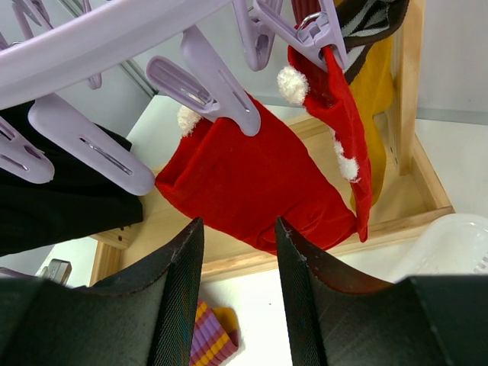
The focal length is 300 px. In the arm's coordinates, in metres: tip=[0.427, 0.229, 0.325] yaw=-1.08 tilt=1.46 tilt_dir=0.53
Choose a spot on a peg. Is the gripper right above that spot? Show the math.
Peg: pixel (320, 33)
Going straight down, the gripper lands at: (332, 320)
Gap right in the image ≈ 0.058 m, after correcting for the viewing angle (in raw pixels, the point is left of the landing spot)
Gap up in the image ≈ 0.060 m
Image right, in the arm's axes = (cos(yaw), sin(yaw)) = (cos(-1.08), sin(-1.08)) = (0.471, -0.882)
Image up, in the arm's axes = (-sin(yaw), cos(yaw)) = (0.882, 0.471)
Move = gap right × image right + gap up × image up = 0.058 × (0.471, -0.882) + 0.060 × (0.882, 0.471) = (0.080, -0.023) m
New position = tip + move = (0.427, 0.229) + (0.080, -0.023) = (0.507, 0.206) m
Length of the move = √(0.080² + (-0.023)²) = 0.083 m
Lined up (within 0.02 m)? 0.083 ≥ 0.02, so no
